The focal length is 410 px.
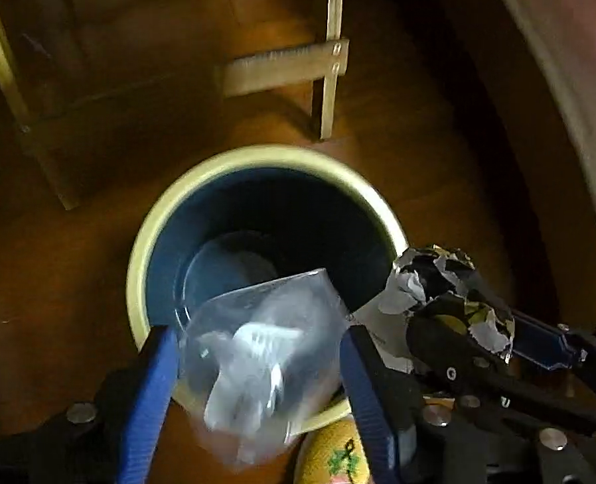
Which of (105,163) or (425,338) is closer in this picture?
(425,338)

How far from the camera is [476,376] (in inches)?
5.25

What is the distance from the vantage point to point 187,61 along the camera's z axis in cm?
59.4

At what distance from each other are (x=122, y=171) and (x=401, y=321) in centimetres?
48.7

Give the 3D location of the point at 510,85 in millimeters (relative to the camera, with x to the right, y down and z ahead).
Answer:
(299, -211, 482)

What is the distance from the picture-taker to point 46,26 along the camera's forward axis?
542 mm

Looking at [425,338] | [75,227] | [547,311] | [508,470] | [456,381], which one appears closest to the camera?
[508,470]

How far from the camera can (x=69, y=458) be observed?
0.196 feet

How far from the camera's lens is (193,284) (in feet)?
1.727

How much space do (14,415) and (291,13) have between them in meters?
0.809

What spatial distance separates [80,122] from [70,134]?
2.0 centimetres

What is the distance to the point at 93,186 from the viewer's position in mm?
532

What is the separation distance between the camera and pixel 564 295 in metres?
0.498

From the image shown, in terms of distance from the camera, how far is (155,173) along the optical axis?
1.824 ft

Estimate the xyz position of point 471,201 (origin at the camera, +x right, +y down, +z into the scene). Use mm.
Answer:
(305, -69, 669)

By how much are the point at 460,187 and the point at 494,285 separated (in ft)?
0.589

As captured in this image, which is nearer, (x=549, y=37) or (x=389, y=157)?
(x=549, y=37)

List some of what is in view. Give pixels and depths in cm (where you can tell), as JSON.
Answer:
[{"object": "crossbar", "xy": [282, 67], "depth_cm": 45.7}, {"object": "clear plastic bottle", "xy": [262, 362]}]
